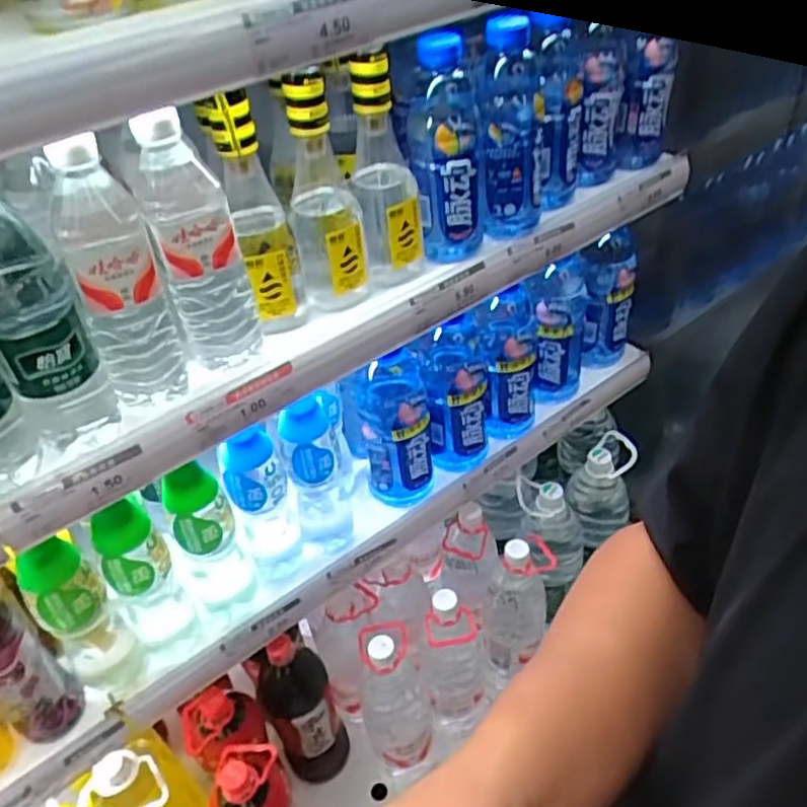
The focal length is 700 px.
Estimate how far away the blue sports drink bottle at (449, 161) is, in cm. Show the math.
Endpoints: (440, 30), (447, 263)
Real size ≈ 22.0 cm
Size in pixels = √((447 - 440)² + (263 - 30)²) = 233 px
Distance from the camera = focal length × real size / size in pixels = 700 × 22.0 / 233 = 66.1 cm
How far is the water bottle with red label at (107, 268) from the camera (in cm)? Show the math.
Endpoints: (64, 139), (162, 400)
Real size ≈ 20.7 cm
Size in pixels = √((162 - 64)² + (400 - 139)²) = 279 px
Distance from the camera = focal length × real size / size in pixels = 700 × 20.7 / 279 = 51.9 cm
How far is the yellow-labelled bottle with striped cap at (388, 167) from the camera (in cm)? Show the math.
Endpoints: (353, 55), (404, 281)
Real size ≈ 21.5 cm
Size in pixels = √((404 - 353)² + (281 - 55)²) = 232 px
Distance from the camera = focal length × real size / size in pixels = 700 × 21.5 / 232 = 64.9 cm
